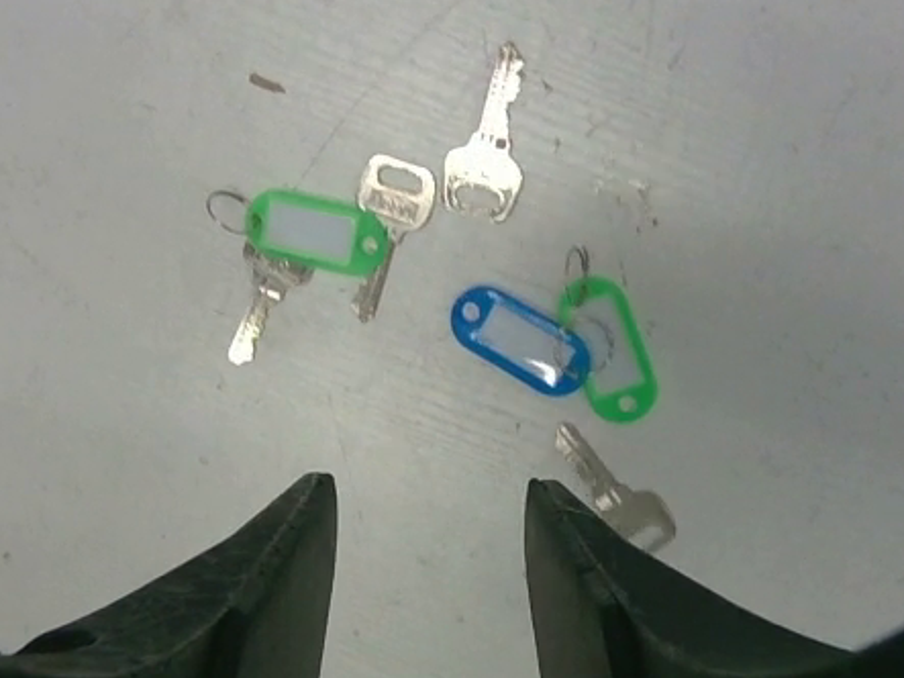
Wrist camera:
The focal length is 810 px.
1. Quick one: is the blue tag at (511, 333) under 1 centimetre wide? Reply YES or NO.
NO
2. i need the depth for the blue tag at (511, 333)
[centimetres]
About 26.0 centimetres
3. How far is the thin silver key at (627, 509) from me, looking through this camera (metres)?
About 0.268 metres
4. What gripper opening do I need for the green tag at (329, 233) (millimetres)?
About 23 millimetres
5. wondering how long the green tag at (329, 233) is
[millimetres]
About 48 millimetres
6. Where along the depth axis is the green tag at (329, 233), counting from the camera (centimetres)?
About 26.4 centimetres
